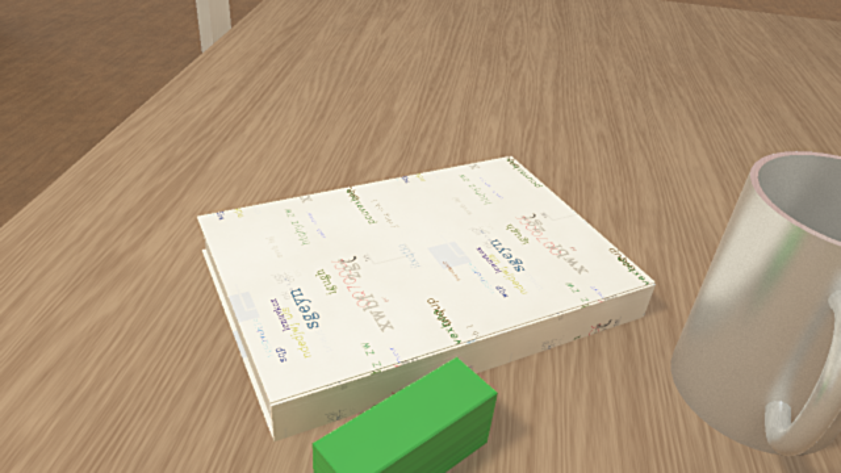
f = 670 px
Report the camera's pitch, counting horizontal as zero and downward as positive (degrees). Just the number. 36
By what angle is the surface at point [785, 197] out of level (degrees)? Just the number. 90
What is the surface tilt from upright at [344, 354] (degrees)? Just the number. 90
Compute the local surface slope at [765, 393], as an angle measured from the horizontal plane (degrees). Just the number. 90
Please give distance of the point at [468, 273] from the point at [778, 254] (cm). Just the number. 14.7
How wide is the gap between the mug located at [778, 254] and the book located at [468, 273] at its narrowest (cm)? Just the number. 2.4
